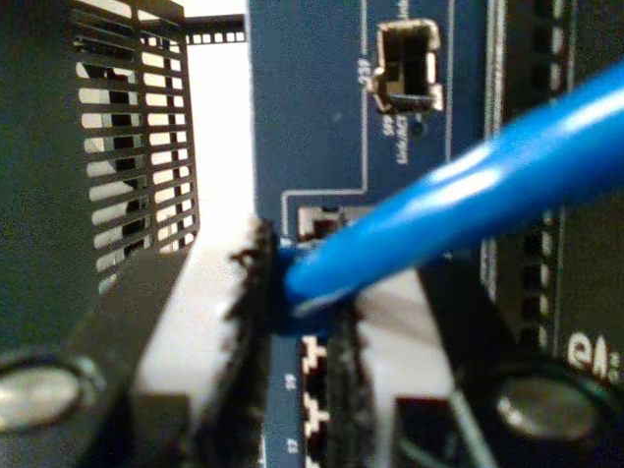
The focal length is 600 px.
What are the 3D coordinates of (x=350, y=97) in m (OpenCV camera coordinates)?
(0.007, -0.026, 0.114)

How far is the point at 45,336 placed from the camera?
1.013 feet

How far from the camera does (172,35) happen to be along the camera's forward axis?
481mm

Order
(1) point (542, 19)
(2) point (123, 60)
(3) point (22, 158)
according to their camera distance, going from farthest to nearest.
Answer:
1. (2) point (123, 60)
2. (3) point (22, 158)
3. (1) point (542, 19)

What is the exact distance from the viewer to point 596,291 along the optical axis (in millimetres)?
105

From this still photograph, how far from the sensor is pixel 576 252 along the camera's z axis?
0.105 meters

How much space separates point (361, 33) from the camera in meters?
0.111

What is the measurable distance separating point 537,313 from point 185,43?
0.454 m

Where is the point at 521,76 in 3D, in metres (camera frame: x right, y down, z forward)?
(0.035, -0.026, 0.100)

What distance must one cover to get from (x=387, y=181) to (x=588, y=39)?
4.1cm

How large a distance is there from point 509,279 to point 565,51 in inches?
1.56

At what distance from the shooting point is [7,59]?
0.284m

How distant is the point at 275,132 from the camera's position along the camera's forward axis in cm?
11.7

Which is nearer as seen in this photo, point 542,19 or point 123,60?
point 542,19

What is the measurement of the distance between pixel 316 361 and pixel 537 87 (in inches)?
2.62

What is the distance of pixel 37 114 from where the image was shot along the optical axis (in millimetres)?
305

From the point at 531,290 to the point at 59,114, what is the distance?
285 millimetres

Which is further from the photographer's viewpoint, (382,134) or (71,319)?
(71,319)

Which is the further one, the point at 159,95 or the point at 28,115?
the point at 159,95

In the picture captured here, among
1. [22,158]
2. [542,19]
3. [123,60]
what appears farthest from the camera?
[123,60]

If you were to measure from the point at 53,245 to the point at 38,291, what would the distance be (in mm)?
26

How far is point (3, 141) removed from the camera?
0.920 ft

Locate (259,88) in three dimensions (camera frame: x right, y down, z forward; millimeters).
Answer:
(-10, -28, 115)
